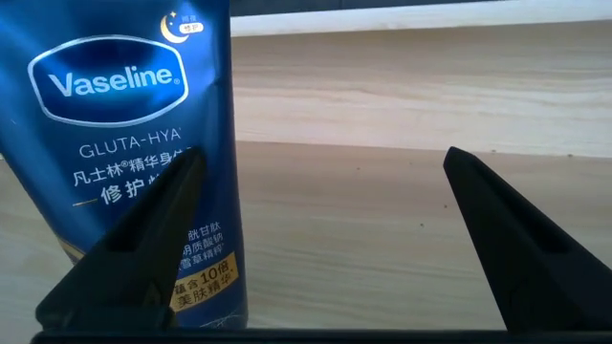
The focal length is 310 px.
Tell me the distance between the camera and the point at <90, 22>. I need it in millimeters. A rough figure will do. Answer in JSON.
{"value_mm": 101}
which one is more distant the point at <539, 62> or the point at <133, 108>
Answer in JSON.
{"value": "point at <539, 62>"}
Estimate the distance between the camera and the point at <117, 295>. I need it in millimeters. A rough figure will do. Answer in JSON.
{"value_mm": 63}
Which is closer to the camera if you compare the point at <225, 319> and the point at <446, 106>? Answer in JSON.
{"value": "point at <225, 319>"}
